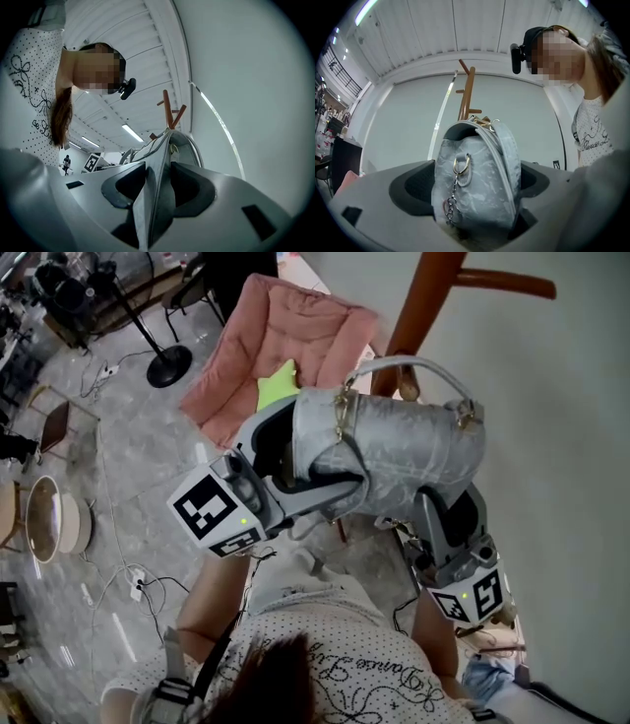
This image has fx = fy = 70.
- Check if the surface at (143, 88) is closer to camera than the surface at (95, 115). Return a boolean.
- True
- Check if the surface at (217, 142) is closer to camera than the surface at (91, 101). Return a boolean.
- True
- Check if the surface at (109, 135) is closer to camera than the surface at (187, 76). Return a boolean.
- False
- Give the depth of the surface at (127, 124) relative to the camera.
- 2.09 meters
